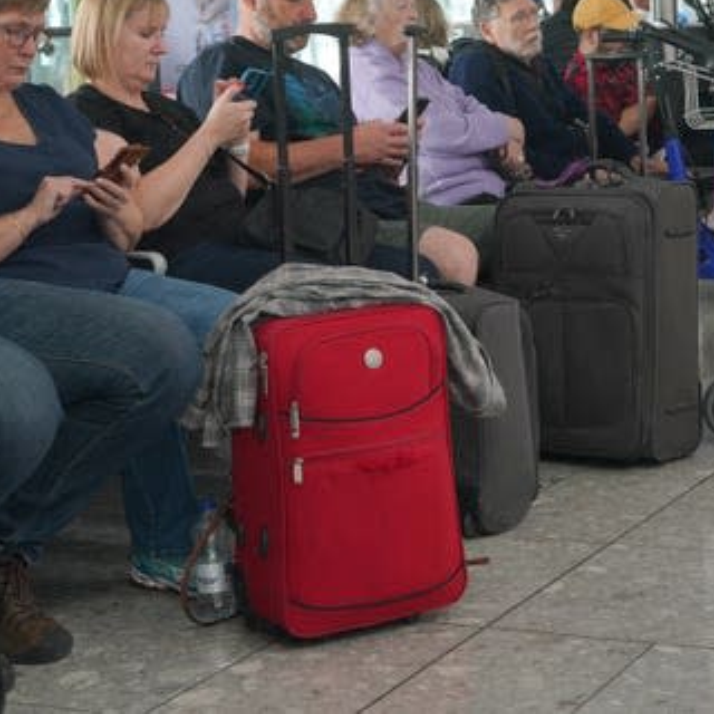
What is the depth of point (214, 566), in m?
2.961
